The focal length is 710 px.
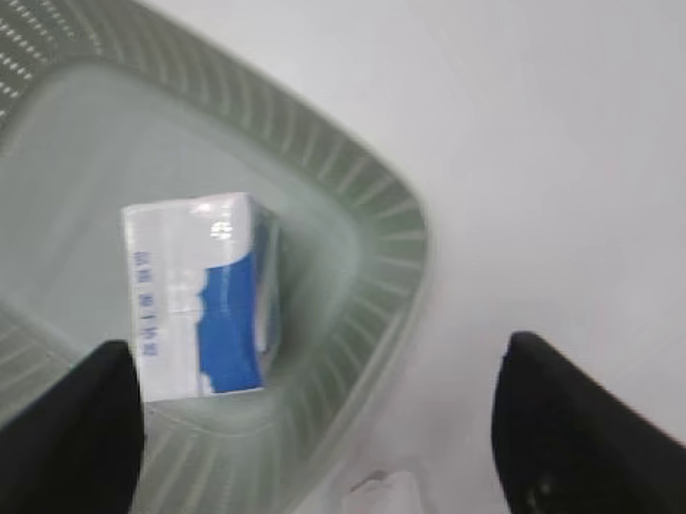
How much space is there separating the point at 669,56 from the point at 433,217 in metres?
0.119

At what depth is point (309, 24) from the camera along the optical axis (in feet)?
0.985

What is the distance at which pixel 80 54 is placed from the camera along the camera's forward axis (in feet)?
0.965

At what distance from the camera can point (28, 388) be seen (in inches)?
11.38

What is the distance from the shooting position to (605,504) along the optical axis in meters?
0.083

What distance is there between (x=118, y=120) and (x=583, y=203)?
198 millimetres

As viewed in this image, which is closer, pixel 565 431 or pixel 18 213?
pixel 565 431

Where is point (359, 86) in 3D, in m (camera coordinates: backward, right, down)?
(-0.301, 0.007, -0.072)

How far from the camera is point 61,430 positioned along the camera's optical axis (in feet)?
0.291

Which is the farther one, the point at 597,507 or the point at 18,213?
the point at 18,213

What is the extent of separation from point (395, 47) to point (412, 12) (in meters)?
0.016

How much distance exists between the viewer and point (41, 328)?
297 millimetres

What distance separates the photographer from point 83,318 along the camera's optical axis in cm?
29.7

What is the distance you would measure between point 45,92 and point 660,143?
258 millimetres

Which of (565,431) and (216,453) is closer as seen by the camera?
(565,431)

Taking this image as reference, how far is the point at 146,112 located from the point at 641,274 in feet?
0.715

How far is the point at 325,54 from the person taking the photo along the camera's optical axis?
30.1cm

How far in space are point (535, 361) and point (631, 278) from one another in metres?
0.216

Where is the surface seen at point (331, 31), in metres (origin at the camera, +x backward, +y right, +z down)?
(-0.301, -0.005, -0.095)

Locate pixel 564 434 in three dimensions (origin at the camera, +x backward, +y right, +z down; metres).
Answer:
(-0.095, 0.029, 0.023)

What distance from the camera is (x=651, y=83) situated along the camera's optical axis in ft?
0.993
